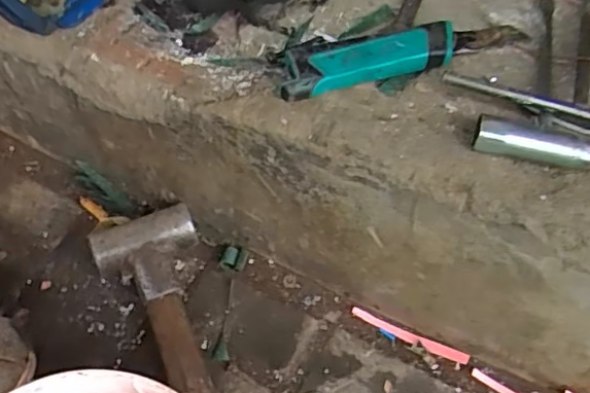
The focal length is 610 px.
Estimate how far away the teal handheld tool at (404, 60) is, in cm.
42.3
